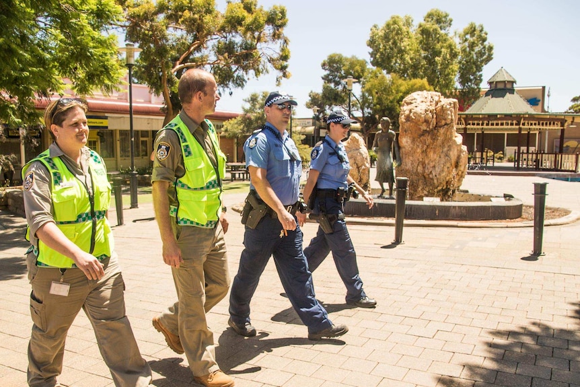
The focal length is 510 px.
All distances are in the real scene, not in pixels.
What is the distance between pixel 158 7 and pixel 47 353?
19.1 metres

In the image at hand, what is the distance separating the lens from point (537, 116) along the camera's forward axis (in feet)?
100

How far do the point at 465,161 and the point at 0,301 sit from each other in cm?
1081

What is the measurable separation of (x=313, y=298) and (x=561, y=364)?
181 centimetres

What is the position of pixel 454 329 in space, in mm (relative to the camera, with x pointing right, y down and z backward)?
(1385, 1144, -4332)

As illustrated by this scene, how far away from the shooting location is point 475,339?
410 centimetres

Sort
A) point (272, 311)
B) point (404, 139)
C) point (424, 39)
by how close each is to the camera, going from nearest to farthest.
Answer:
1. point (272, 311)
2. point (404, 139)
3. point (424, 39)

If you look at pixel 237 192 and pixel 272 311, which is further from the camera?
pixel 237 192

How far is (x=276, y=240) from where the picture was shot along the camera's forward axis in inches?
157

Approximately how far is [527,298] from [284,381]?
3.04 m

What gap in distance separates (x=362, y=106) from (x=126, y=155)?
2158cm

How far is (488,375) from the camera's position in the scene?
345 cm

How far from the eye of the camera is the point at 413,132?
41.3 feet

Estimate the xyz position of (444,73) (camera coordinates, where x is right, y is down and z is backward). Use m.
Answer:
(13.72, -10.70, -45.72)

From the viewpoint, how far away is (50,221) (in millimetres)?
2699

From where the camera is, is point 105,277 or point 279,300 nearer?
point 105,277

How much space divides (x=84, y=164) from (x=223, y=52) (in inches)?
767

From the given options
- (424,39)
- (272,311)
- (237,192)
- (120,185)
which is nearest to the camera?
(272,311)

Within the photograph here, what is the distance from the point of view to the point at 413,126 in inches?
492

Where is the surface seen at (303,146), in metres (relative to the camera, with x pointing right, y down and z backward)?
(0.83, -2.84, -31.03)

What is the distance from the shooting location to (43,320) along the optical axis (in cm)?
285

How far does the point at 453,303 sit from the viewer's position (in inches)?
199

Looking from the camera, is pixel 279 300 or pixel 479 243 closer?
pixel 279 300
